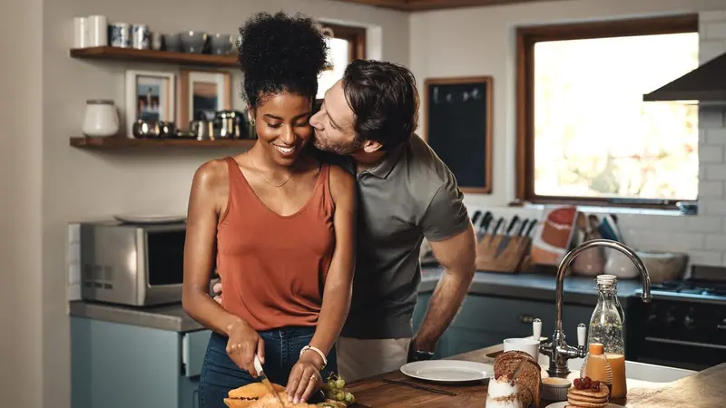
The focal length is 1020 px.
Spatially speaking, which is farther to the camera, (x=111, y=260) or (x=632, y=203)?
(x=632, y=203)

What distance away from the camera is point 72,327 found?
425cm

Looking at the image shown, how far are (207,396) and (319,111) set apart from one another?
80cm

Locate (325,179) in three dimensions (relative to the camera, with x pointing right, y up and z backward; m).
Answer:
(-0.10, 0.07, -2.72)

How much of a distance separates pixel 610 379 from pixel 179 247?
2218mm

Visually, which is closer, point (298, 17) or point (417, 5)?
point (298, 17)

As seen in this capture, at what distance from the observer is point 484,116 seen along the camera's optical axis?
559cm

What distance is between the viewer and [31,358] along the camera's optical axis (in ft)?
13.6

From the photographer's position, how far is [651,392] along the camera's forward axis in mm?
2625

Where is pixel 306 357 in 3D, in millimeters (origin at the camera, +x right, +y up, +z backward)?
(-136, -368, -2443)

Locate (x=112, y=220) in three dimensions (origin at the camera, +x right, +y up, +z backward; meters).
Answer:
(-1.08, -0.07, -4.39)

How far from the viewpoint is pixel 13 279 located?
161 inches

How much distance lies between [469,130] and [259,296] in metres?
3.20

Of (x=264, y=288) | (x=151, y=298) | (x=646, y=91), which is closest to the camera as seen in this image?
(x=264, y=288)

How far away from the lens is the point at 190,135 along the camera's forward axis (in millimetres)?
4535

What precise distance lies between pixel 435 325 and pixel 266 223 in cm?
78

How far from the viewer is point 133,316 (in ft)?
13.3

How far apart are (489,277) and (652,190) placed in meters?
0.96

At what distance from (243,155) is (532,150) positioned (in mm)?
3129

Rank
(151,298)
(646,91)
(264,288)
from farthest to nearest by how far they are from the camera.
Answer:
1. (646,91)
2. (151,298)
3. (264,288)

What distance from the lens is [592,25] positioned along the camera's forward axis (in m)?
5.31

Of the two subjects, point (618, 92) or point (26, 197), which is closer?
point (26, 197)

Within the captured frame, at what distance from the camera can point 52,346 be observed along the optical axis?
13.7ft
